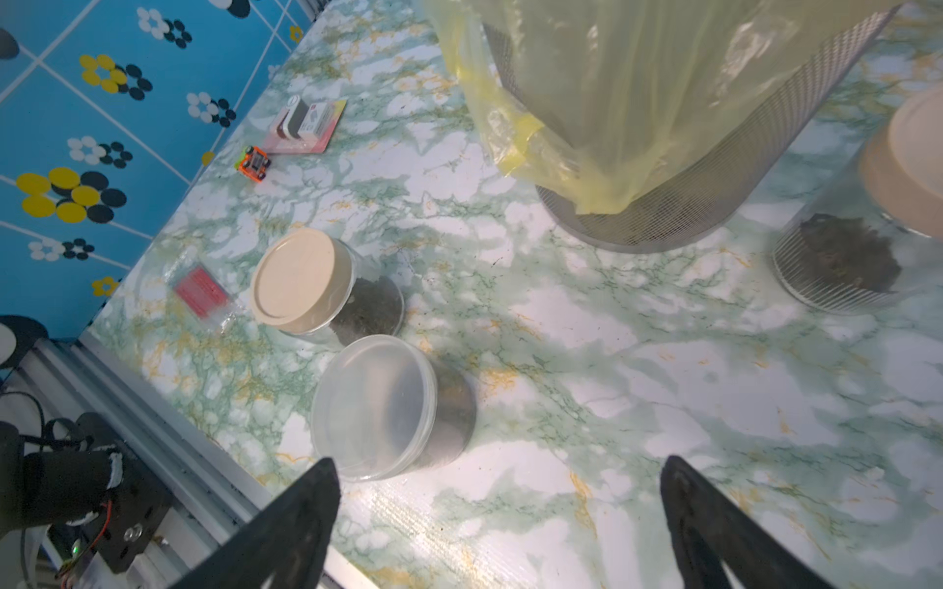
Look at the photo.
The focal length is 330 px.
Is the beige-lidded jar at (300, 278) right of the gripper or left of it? The beige-lidded jar at (300, 278) is positioned to the gripper's left.
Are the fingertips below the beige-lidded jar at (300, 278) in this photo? Yes.
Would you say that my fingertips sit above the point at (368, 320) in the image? No.
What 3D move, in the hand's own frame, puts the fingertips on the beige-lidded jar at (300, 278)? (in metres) The TCP reaches the beige-lidded jar at (300, 278) after a tool-frame translation of 0.151 m to the left, 0.021 m down and 0.171 m forward.
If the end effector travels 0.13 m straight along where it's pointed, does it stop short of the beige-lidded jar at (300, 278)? Yes
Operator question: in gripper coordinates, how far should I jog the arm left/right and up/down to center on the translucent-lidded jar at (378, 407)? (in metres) The in-plane displacement from the gripper axis to the translucent-lidded jar at (378, 407) amounts to 0.073 m to the left and 0.071 m down.
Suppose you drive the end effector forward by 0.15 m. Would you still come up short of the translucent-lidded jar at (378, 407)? No
